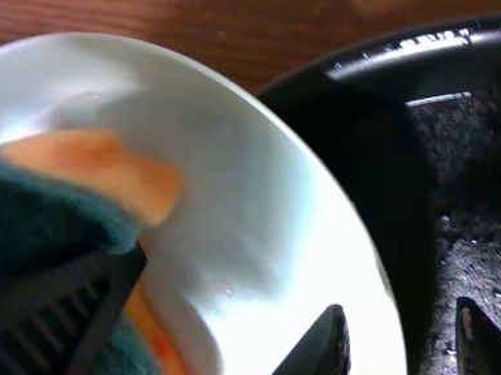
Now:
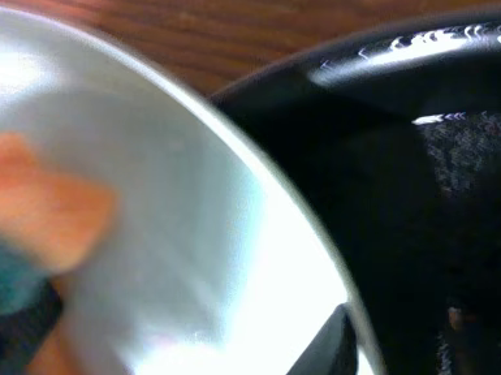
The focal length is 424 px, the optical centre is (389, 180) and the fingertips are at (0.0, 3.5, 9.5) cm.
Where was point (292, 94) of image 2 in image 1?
[313, 91]
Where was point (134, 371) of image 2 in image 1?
[201, 314]
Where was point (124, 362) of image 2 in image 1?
[192, 306]
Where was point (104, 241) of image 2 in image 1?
[176, 208]
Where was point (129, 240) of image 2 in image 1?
[192, 208]
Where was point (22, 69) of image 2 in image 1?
[110, 80]
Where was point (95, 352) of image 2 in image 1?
[167, 299]
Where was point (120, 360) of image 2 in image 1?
[189, 304]
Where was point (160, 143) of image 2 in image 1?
[215, 134]
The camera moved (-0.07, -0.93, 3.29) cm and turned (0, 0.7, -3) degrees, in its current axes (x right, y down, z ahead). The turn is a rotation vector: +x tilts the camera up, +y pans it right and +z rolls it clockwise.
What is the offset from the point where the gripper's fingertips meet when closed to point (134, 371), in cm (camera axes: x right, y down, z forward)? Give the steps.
Match in image 1: (201, 314)
Lens distortion: small
Without the rotation = (201, 314) rotated by (0, -0.7, 3) degrees = (188, 305)
Disparity in y = 305 - 371 = -66 px
Pixels from centre = 305 - 180 = 125 px
Depth = (focal length · move down - pixels from centre · move ahead) / disparity = (424 · (-0.93) - 125 · 3.29) / (-66) = (-394.32 - 411.25) / (-66) = -805.57 / (-66) = 12.2 cm
Right of the camera = (x - centre x) · depth / focal length = (134 - 389) · 12.2 / 424 = -7.3 cm
Down from the camera = (y - centre y) · depth / focal length = (371 - 180) · 12.2 / 424 = 5.5 cm
From the fingertips = (right, down, depth) - fingertips = (-7.3, 5.5, 12.2) - (0.0, 3.5, 9.5) = (-7.3, 2.0, 2.7) cm
Would closing now pinch that exact spot? no
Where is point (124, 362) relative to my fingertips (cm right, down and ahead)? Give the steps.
Match in image 1: (192, 306)
Lens distortion: small
Without the rotation = (192, 306) rotated by (0, -0.7, 3) degrees = (179, 296)
Disparity in y = 296 - 362 = -66 px
Pixels from centre = 296 - 180 = 116 px
Depth = (focal length · move down - pixels from centre · move ahead) / disparity = (424 · (-0.93) - 116 · 3.29) / (-66) = (-394.32 - 381.64) / (-66) = -775.96 / (-66) = 11.8 cm
Right of the camera = (x - centre x) · depth / focal length = (124 - 389) · 11.8 / 424 = -7.4 cm
Down from the camera = (y - centre y) · depth / focal length = (362 - 180) · 11.8 / 424 = 5.1 cm
From the fingertips = (right, down, depth) - fingertips = (-7.4, 5.1, 11.8) - (0.0, 3.5, 9.5) = (-7.4, 1.6, 2.3) cm
Would closing now pinch that exact spot? no
